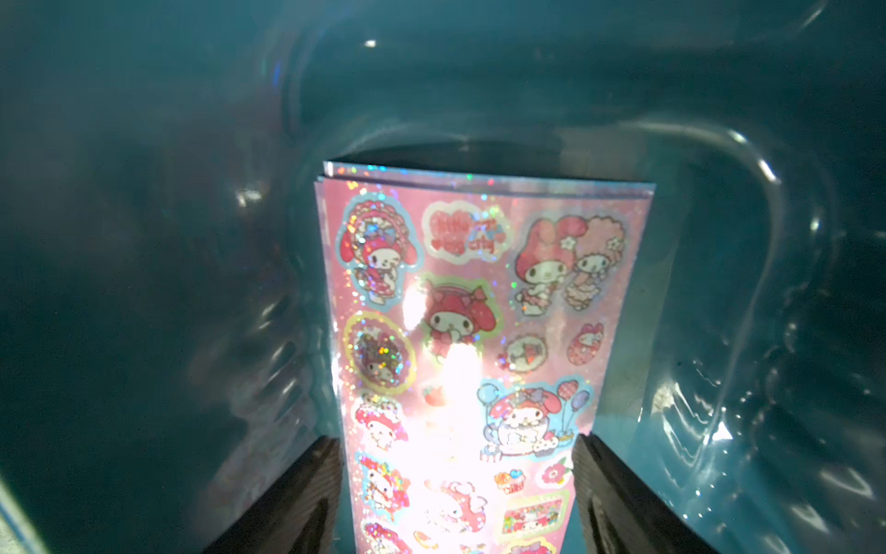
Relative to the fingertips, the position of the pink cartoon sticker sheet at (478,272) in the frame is higher.
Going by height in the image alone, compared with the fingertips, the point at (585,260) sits higher.
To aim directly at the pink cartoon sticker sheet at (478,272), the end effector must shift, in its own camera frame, up.
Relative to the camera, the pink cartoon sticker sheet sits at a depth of 4 inches.
